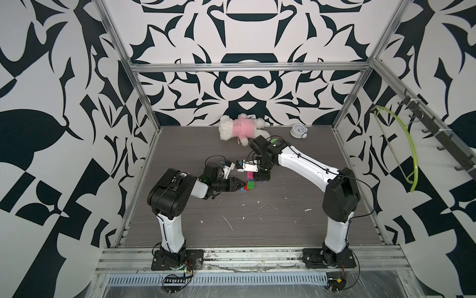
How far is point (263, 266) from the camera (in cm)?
74.5
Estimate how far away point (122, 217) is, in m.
0.91
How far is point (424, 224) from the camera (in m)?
0.68
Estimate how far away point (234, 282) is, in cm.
71.1
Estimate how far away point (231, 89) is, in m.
1.07
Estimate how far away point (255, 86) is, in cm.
106.1
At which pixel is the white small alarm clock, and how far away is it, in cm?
(299, 131), 116.0 cm
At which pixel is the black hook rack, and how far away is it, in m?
(436, 132), 0.611 m
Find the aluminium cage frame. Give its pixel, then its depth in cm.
(384, 271), 73.5 cm
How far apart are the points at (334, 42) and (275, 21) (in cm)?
29.7
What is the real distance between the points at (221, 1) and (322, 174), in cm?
75.4
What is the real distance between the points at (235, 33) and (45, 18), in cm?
63.8
